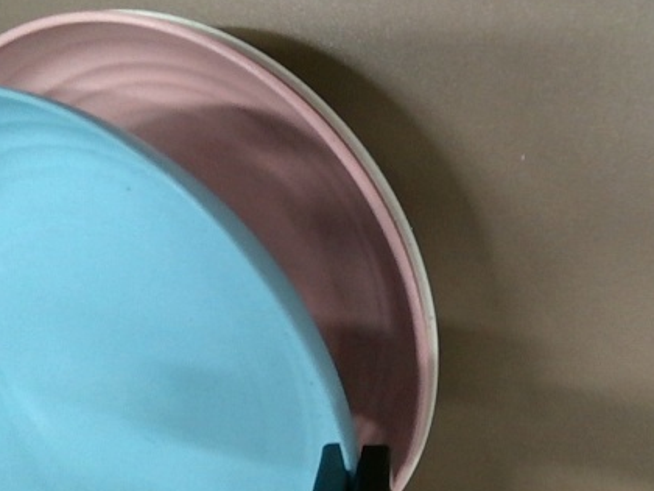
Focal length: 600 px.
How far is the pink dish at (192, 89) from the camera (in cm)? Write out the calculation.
True size ≈ 15.0 cm
Opposite edges: (55, 16), (435, 369)
Apparent size = sqrt((435 - 55)^2 + (369 - 16)^2) = 519 px
Distance from the camera = focal length * true size / apparent size = 600 * 15.0 / 519 = 17.3 cm
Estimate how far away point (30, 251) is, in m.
0.179
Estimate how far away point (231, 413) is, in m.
0.179
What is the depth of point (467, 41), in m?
0.174
